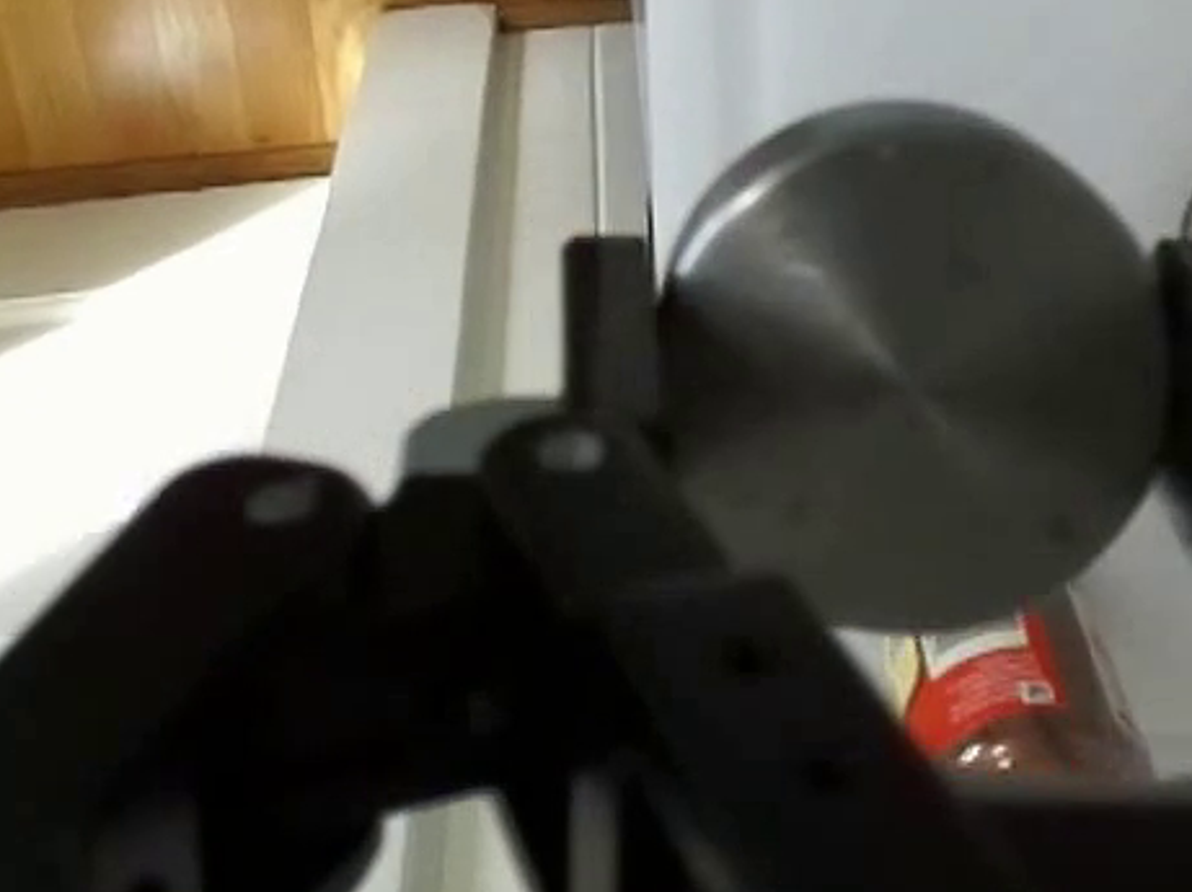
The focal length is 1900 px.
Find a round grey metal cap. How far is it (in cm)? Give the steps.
Location: (906, 311)
Endpoints: (914, 104), (914, 629)
Size in pixels = 629 - 104 = 525 px
True size ≈ 4.4 cm
Distance = focal length × true size / size in pixels = 1900 × 4.4 / 525 = 15.9 cm
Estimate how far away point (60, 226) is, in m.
1.422
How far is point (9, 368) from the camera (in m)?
1.249
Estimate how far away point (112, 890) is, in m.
0.089
